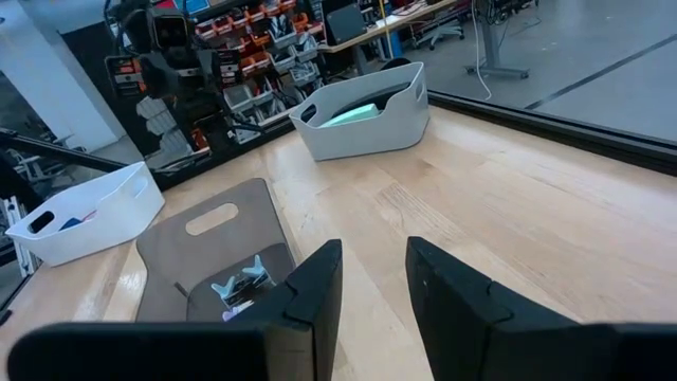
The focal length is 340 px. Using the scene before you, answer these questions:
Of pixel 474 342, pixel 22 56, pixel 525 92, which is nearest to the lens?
pixel 474 342

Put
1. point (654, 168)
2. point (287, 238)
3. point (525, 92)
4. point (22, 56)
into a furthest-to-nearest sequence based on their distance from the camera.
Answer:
point (22, 56) > point (525, 92) > point (287, 238) > point (654, 168)

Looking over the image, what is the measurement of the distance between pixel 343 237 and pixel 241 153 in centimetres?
43.9

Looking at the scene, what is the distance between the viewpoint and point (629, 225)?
0.819 ft

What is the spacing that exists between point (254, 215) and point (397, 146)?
0.226 metres

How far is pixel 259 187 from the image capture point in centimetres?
34.9

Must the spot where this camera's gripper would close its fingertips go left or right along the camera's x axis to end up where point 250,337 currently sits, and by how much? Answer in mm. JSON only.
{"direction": "left", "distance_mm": 20}

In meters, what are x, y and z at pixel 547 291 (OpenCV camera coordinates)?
(0.140, 0.067, 0.230)

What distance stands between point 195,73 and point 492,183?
43.4 centimetres

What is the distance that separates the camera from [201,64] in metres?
0.487

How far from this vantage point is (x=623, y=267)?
22.5 cm

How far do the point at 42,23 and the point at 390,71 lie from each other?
5323 mm

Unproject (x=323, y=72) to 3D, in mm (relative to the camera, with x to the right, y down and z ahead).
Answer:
(-113, -823, 2344)

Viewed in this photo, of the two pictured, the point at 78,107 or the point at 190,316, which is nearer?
the point at 190,316

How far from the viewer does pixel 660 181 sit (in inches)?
10.81

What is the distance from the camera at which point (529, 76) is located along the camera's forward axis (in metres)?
2.702

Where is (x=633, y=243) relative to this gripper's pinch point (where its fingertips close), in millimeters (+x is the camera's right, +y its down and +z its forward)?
(194, 17, 128)

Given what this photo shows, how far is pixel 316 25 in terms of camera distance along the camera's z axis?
7.548 ft

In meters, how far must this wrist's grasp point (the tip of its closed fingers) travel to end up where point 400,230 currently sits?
0.236

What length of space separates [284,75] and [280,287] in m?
2.387

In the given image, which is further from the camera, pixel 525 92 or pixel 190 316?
pixel 525 92

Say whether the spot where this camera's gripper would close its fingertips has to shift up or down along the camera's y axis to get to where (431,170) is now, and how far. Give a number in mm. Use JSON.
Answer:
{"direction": "up", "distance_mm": 45}

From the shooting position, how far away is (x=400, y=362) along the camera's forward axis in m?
0.225

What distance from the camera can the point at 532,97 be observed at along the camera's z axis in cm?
238.5

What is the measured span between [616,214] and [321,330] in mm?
295

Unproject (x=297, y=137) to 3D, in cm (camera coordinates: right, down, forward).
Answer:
(-8.5, -11.3, 69.6)
